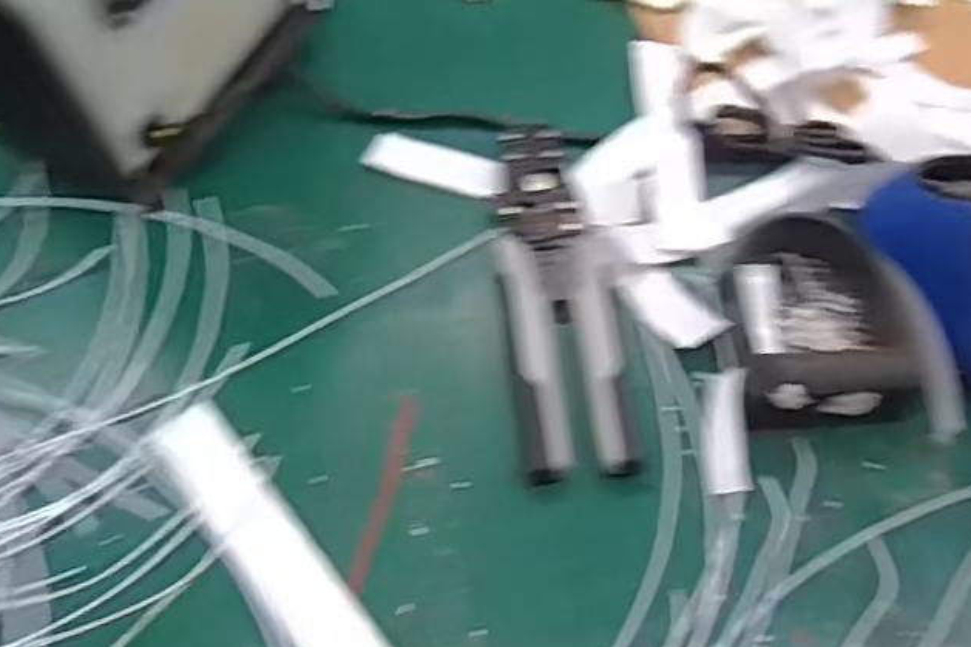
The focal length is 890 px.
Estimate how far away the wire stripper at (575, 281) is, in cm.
42.4
